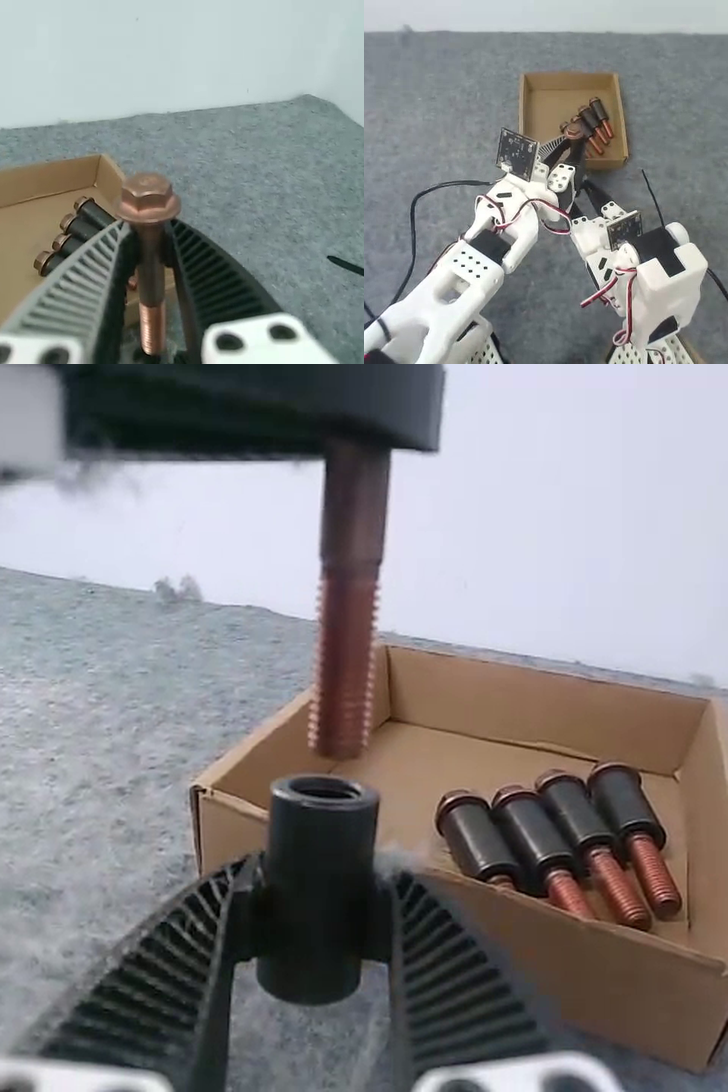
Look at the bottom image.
the spot at 547,1020 distance from viewpoint (inches): 3.4
lens-to-black sleeve at 317,827 distance (inches): 4.6
camera-to-cardboard box at 646,976 distance (inches): 8.0
closer to camera (the spot at 20,971 vs the spot at 437,834): spot at 20,971
the spot at 351,855 or the spot at 108,1018 nearer camera: spot at 108,1018
the spot at 582,874 vs the spot at 540,619 closest: spot at 582,874
